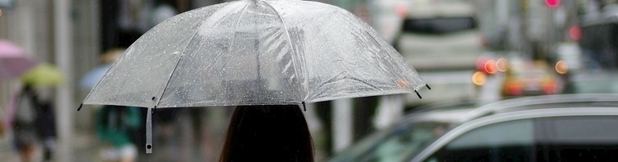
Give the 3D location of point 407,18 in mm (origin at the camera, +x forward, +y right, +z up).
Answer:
(19696, 2033, 1291)

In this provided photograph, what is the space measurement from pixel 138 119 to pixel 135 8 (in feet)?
48.6

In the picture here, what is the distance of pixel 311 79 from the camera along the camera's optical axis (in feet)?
9.81

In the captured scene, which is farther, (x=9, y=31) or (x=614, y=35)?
(x=614, y=35)

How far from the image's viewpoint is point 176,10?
81.0 feet

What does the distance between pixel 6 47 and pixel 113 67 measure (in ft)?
20.9

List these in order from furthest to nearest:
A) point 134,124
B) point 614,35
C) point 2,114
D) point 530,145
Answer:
1. point 614,35
2. point 2,114
3. point 134,124
4. point 530,145

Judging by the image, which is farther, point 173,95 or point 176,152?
point 176,152

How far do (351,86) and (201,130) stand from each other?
58.8 feet

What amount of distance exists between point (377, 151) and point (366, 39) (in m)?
3.67

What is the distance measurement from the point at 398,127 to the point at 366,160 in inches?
20.3

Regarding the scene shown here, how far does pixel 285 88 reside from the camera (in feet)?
9.48

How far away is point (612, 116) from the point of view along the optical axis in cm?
509

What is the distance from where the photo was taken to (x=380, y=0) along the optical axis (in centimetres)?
1983

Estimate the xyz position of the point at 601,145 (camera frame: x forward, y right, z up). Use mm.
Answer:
(5048, 1537, -341)

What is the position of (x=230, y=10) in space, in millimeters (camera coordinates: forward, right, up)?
(3105, -258, 232)

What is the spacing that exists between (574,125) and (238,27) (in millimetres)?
2710

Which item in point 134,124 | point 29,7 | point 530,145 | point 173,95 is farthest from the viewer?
point 29,7

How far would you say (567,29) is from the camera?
48366mm

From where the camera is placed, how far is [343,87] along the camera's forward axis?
9.99ft

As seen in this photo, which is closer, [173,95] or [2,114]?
[173,95]

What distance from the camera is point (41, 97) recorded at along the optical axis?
443 inches

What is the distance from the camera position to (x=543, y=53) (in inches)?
2187
